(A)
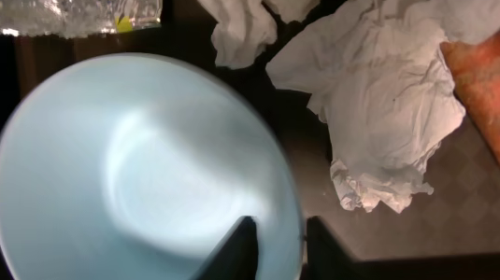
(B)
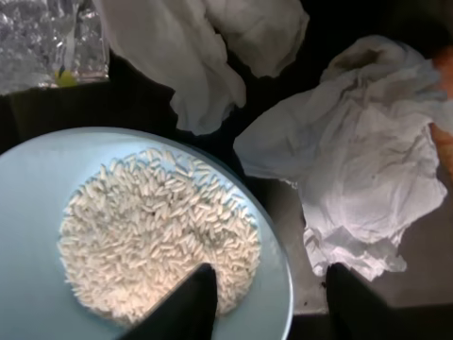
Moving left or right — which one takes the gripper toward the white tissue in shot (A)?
right
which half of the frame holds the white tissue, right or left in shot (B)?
right
